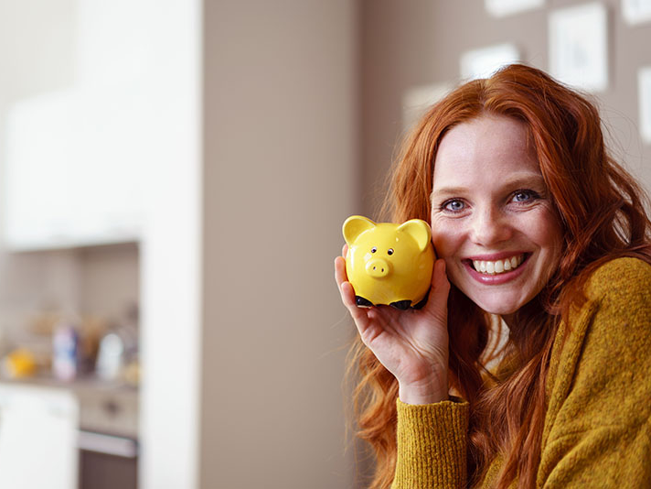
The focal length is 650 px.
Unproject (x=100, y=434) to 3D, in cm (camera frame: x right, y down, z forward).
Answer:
(-96, 81, 277)

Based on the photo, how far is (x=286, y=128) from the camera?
2826mm

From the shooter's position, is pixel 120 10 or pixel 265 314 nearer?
pixel 265 314

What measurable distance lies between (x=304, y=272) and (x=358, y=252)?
73.8 inches

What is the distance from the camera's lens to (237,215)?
2.58 m

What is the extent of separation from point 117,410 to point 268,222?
1.02m

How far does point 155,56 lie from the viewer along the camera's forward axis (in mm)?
2679

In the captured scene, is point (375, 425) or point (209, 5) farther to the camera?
point (209, 5)

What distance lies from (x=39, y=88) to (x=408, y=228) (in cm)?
358

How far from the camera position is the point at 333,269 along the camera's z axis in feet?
9.36

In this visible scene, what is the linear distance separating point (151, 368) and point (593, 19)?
2.23 m

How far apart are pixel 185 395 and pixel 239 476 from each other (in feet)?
1.29

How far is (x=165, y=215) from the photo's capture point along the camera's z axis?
260cm

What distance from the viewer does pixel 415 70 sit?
3081mm

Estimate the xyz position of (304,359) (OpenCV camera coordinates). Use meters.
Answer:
(-0.09, 0.50, 2.85)

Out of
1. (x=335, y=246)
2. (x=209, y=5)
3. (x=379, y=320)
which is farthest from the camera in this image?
(x=335, y=246)

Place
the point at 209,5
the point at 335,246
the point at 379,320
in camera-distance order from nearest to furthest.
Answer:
1. the point at 379,320
2. the point at 209,5
3. the point at 335,246

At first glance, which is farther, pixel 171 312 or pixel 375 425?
pixel 171 312

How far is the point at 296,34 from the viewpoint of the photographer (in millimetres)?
2903

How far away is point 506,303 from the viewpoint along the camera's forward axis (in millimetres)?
956

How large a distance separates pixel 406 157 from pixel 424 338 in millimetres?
308

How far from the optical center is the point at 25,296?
12.5 feet

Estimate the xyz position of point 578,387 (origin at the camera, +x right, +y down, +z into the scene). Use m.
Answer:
(0.31, 0.17, 0.80)
